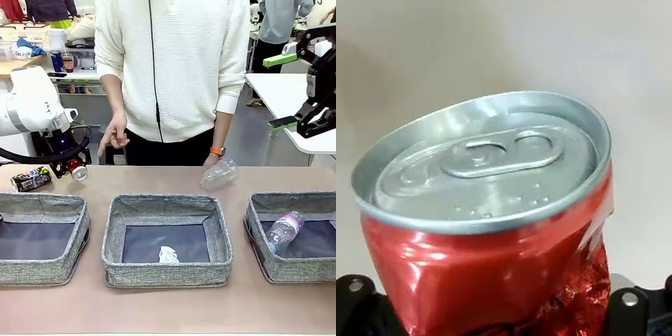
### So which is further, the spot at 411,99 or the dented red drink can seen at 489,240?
The spot at 411,99

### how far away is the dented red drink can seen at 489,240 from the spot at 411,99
Approx. 8.1 centimeters

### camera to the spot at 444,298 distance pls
Approx. 9.2 centimeters

